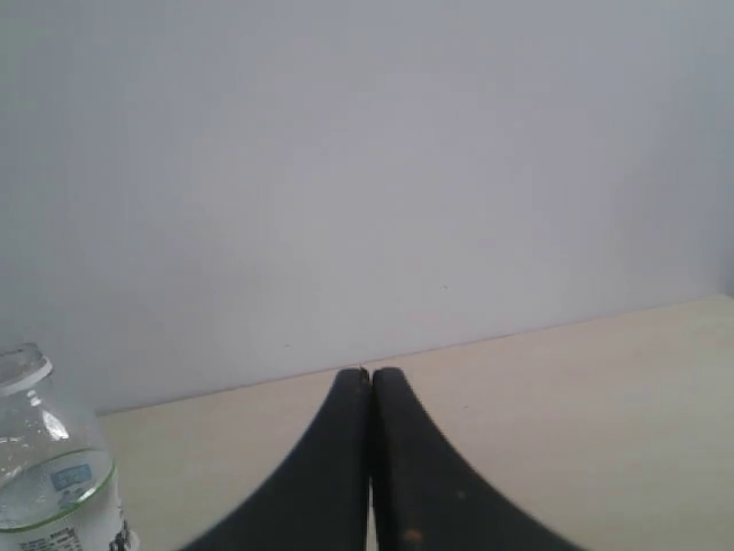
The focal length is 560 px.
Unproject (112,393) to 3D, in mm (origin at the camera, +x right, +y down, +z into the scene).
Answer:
(-318, 180, 719)

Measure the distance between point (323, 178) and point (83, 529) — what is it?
1.340 ft

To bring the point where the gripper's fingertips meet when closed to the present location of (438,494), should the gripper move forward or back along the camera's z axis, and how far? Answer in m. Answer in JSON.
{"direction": "back", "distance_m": 0.047}

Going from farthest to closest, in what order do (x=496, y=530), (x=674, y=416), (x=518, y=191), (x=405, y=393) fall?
(x=518, y=191) → (x=674, y=416) → (x=405, y=393) → (x=496, y=530)

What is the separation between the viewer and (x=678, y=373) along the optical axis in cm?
58.1

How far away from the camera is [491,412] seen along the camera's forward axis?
1.893ft

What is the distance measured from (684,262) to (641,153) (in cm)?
16.0

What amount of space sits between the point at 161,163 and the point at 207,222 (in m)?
0.08

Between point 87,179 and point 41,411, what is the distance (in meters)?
0.35

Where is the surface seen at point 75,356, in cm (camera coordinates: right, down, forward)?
(-35.4, 13.0, 69.6)

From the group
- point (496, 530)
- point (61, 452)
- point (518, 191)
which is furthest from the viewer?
point (518, 191)

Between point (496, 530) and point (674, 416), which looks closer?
point (496, 530)

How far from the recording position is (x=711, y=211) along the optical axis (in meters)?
0.69

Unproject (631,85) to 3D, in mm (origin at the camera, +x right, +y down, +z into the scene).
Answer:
(289, -179, 621)

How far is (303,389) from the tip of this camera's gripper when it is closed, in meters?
0.60

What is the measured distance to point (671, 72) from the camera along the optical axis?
619mm

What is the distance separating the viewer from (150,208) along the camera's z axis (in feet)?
2.07

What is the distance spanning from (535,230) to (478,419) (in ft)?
0.79

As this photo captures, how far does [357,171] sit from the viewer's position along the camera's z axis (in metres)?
0.63

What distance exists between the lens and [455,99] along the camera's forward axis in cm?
61.3

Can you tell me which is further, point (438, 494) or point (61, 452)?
point (61, 452)

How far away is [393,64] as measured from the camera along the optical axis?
59.3 centimetres

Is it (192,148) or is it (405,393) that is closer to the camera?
(405,393)

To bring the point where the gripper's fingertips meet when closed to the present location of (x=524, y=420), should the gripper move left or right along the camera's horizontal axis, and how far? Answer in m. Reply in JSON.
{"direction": "right", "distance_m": 0.154}

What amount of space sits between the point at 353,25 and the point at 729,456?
20.01 inches

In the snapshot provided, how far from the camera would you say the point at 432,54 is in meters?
0.59

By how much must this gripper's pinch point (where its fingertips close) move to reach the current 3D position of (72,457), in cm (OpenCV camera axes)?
(-17.3, 8.8, 21.5)
